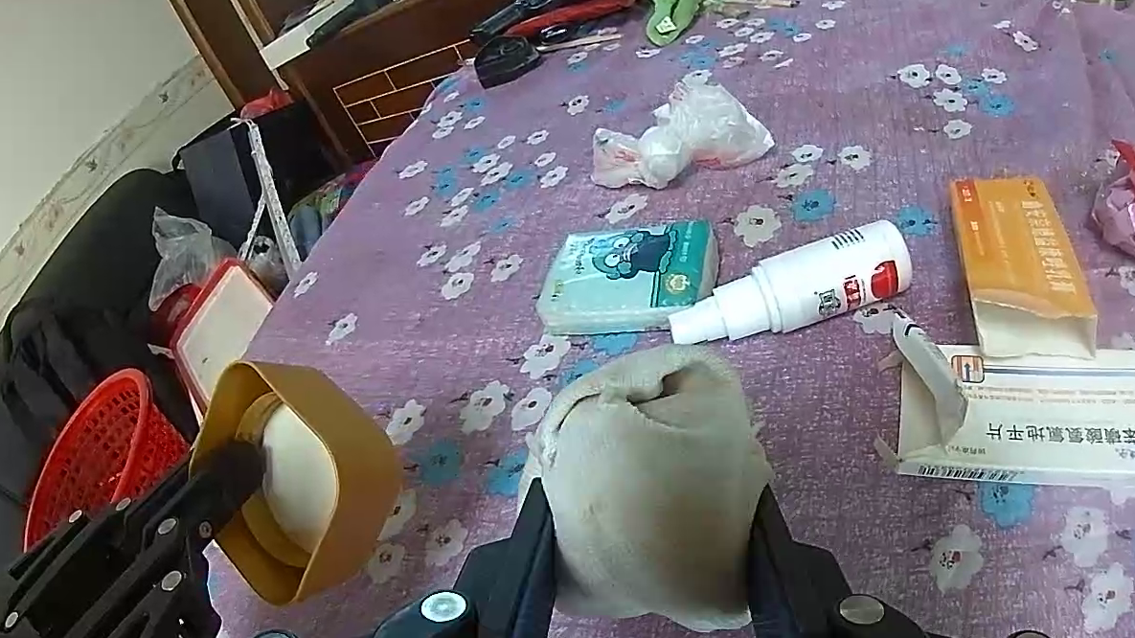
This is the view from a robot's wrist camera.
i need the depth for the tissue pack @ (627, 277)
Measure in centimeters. ~25.1 cm
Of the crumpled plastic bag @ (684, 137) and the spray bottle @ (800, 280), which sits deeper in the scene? the crumpled plastic bag
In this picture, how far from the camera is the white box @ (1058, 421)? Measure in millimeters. ~154 mm
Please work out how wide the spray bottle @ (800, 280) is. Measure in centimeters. ~2.9 cm
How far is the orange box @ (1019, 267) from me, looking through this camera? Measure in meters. ~0.172 m
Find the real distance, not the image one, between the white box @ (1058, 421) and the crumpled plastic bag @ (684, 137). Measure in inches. ~8.9 in
